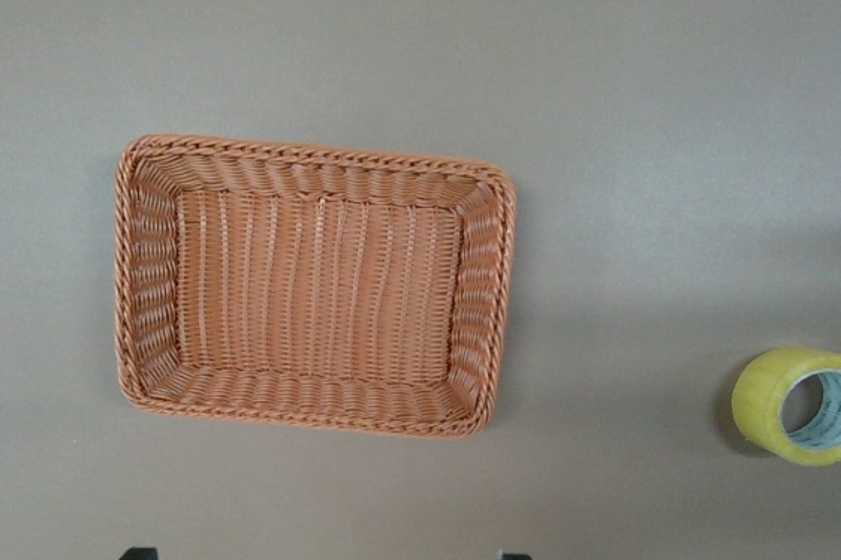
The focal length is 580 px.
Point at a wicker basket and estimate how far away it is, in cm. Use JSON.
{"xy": [304, 285], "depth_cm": 56.4}
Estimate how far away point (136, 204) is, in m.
0.506
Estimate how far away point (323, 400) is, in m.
0.555
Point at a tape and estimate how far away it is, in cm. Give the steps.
Position in the image: (766, 382)
Opposite edges: (786, 348), (786, 458)
Span in pixels = 458 - 348 = 110 px
Real span ≈ 10.7 cm
Depth = focal length × real span / span in pixels = 580 × 10.7 / 110 = 56.4 cm
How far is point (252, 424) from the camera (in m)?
0.588
